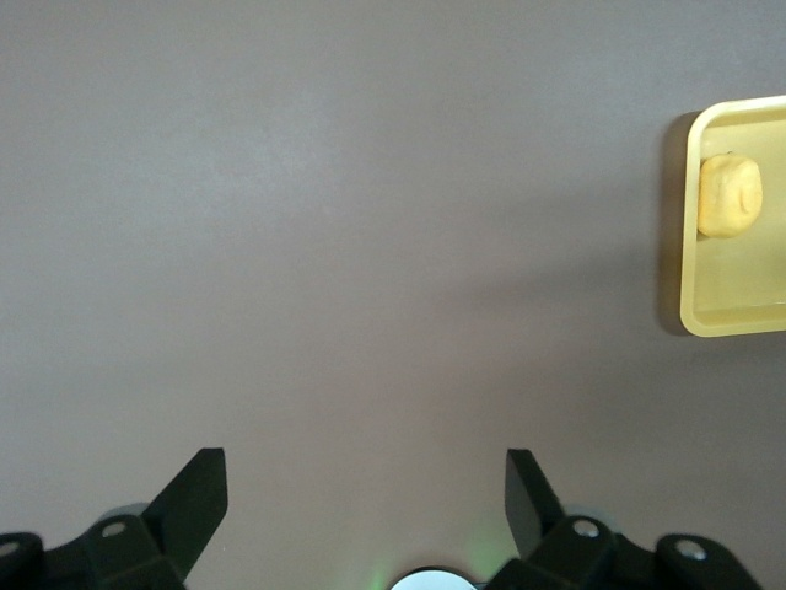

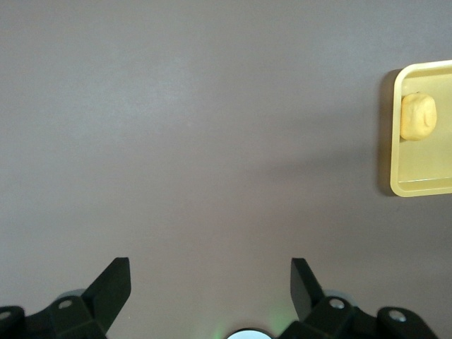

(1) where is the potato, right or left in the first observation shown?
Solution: right
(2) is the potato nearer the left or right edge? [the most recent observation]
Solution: right
